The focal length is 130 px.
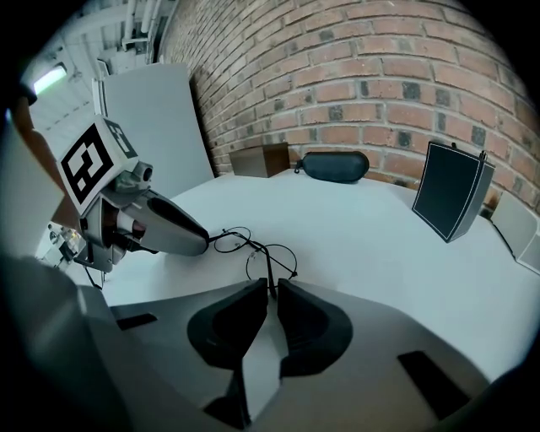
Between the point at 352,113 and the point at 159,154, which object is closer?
the point at 352,113

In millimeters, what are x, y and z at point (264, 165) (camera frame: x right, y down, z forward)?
(-26, -156, 371)

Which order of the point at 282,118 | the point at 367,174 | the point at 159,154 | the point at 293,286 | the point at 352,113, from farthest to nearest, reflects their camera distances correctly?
1. the point at 159,154
2. the point at 282,118
3. the point at 367,174
4. the point at 352,113
5. the point at 293,286

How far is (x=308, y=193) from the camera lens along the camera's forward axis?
0.857 ft

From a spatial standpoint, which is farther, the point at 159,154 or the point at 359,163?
the point at 159,154

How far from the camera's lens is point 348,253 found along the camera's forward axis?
128 mm

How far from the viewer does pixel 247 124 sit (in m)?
0.475

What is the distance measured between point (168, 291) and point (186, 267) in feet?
0.134

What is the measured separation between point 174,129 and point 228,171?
0.413 metres

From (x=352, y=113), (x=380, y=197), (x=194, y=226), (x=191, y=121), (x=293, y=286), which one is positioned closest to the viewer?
(x=293, y=286)

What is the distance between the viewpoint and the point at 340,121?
267 millimetres

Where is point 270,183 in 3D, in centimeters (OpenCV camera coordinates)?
(-0.7, -9.4, 35.0)

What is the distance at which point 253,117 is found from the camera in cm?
43.7

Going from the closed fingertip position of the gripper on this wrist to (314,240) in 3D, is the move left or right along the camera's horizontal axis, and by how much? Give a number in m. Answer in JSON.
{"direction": "right", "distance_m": 0.059}

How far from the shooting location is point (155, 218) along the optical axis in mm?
101

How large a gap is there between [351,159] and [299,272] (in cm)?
24.9

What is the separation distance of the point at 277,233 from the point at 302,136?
34.7 cm

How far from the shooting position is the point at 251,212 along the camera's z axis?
23.7cm

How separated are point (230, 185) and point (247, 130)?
29.1 centimetres

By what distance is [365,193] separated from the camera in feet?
0.736

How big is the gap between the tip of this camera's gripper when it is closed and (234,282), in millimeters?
43

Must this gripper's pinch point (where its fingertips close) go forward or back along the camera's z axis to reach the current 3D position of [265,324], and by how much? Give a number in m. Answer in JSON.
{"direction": "back", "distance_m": 0.019}

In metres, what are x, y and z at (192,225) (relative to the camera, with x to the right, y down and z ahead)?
(-0.110, 0.012, 0.159)

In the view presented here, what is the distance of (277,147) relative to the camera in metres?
0.381

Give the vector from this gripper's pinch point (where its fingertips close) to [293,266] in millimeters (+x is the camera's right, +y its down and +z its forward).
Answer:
(29, 0, 24)

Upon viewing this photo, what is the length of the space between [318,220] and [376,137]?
0.911 feet
